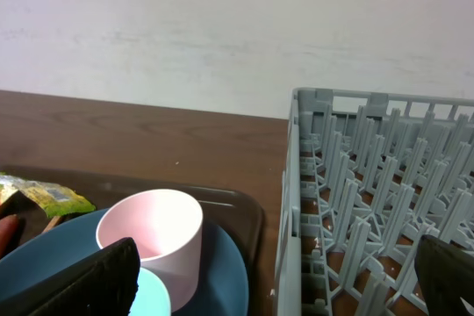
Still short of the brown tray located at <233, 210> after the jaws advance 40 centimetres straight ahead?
nope
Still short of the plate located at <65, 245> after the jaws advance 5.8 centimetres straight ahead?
yep
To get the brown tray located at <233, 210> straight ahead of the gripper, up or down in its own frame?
down
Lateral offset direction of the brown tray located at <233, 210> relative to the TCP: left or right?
left
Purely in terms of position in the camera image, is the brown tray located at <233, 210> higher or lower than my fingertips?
higher
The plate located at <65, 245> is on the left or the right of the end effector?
left
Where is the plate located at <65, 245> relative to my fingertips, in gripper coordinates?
18.3 centimetres left; 10.5 centimetres down; 12.2 centimetres forward
